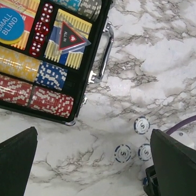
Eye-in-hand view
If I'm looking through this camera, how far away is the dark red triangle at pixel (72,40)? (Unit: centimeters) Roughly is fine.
38 centimeters.
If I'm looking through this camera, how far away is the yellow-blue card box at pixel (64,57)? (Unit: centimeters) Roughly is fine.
38 centimeters.
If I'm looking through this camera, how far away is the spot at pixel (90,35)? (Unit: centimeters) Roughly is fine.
40 centimeters.
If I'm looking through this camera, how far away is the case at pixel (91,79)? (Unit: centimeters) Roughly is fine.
39 centimeters.
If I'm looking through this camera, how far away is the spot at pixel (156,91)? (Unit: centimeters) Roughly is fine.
48 centimeters.
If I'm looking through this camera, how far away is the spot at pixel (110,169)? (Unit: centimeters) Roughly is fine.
44 centimeters.
